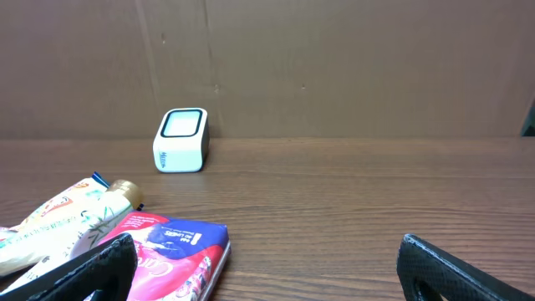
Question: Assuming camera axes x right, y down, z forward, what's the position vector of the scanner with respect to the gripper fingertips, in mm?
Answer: -155, -53, 401

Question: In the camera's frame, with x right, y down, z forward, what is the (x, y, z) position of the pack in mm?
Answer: -95, 95, 265

